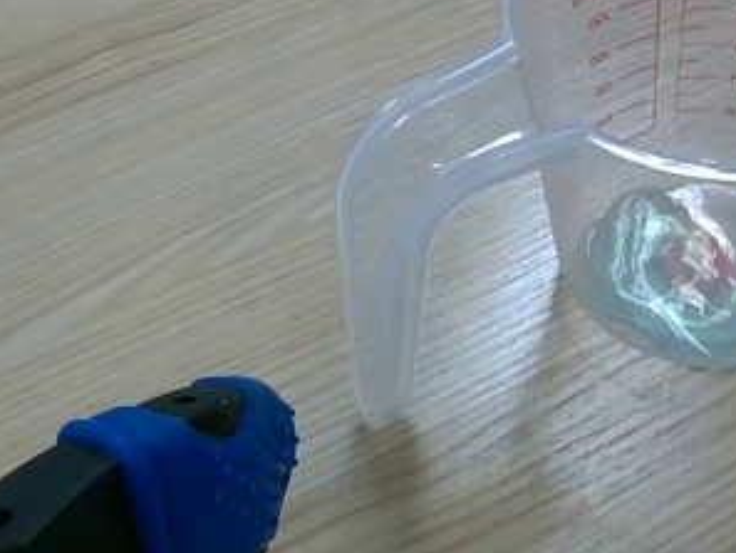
point x=628, y=447 or point x=92, y=274 nearer to camera point x=628, y=447
Depth reading at point x=729, y=194? 16.1 cm
At what distance from the camera does point x=179, y=425 appear? 9.9 cm
closer one? point x=80, y=539 / point x=628, y=261 point x=80, y=539
Depth estimate for point x=387, y=283, please. 20.4 cm
